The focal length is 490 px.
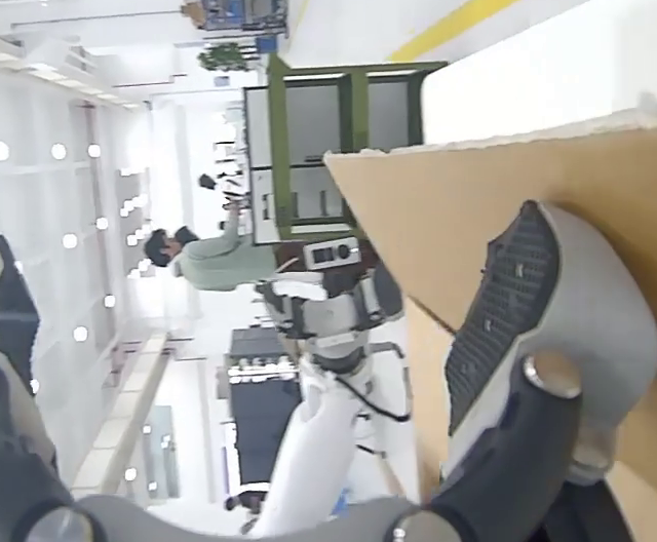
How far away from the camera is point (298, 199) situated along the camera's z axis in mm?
2066

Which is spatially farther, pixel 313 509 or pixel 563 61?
pixel 313 509

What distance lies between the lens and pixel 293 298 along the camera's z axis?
0.505 meters

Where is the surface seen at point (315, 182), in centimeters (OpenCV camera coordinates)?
(-6.6, -37.4, 205.5)

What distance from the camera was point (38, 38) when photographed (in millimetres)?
5202

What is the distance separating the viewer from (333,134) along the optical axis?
6.474 feet

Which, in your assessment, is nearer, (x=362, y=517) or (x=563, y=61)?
(x=362, y=517)

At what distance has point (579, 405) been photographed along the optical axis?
7.9cm

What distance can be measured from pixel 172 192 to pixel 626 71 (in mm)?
6909

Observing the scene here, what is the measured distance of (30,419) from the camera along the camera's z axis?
77 mm

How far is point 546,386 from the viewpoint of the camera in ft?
0.256

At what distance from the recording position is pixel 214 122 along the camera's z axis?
652.1 cm

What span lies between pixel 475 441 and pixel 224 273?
8.912ft

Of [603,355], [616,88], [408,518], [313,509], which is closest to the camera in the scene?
[408,518]

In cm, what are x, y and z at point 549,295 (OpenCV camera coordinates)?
(3.7, 0.4, 8.7)

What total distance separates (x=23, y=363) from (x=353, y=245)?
494 millimetres

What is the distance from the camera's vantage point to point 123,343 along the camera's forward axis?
6856mm

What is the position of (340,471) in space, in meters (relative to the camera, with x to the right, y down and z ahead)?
(0.010, 0.236, 0.610)

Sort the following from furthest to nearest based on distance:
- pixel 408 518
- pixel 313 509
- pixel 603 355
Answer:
pixel 313 509 → pixel 603 355 → pixel 408 518

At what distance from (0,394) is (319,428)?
550 millimetres

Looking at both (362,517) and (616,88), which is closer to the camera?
(362,517)

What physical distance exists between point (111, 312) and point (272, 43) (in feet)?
14.354

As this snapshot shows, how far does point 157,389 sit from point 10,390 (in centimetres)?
702.2
